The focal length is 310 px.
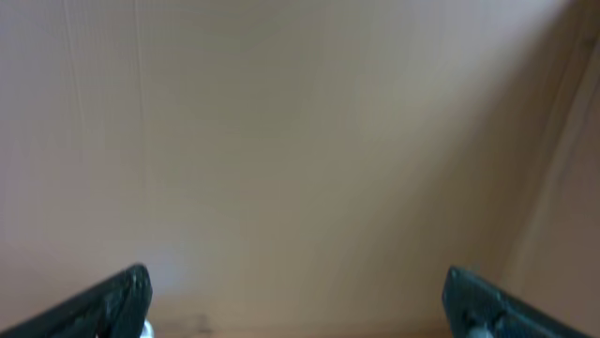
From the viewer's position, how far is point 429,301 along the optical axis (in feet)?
2.33

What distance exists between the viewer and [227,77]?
0.48 metres

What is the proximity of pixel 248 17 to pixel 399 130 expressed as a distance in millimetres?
318

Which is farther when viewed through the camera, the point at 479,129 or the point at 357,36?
the point at 479,129

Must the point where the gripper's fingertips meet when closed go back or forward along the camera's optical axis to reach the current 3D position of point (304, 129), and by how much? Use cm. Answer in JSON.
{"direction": "forward", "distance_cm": 43.4}

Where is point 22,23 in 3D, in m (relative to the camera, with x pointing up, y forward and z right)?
(0.203, 0.421, -0.383)

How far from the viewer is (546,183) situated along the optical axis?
0.58 meters

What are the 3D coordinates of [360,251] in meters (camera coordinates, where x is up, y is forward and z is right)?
(-0.174, 0.639, 0.133)

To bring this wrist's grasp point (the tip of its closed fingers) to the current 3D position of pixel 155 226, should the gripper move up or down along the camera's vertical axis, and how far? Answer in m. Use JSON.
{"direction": "down", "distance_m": 0.074}

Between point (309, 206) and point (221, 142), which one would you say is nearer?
point (221, 142)

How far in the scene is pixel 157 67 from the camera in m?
0.46

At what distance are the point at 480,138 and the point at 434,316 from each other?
17.30 inches

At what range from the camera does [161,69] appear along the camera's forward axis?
46.6 cm

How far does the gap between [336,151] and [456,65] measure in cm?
25.2

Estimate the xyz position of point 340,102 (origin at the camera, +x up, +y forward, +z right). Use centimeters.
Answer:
(11.1, 51.8, 7.4)

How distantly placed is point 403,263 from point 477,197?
0.21 metres

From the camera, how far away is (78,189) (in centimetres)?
52.2

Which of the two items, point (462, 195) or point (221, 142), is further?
point (462, 195)

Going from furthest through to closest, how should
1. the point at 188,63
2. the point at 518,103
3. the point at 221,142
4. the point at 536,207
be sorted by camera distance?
the point at 536,207, the point at 518,103, the point at 221,142, the point at 188,63

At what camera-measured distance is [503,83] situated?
540 millimetres

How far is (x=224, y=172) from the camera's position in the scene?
0.54m

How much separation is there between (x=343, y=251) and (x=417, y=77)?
1.196 feet

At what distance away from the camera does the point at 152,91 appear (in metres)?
0.48

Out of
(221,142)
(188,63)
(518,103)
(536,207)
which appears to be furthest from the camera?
(536,207)

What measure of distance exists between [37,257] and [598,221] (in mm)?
1001

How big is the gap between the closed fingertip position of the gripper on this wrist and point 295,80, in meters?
0.44

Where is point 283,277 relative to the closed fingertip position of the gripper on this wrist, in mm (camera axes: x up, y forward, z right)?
(-196, 549, -28)
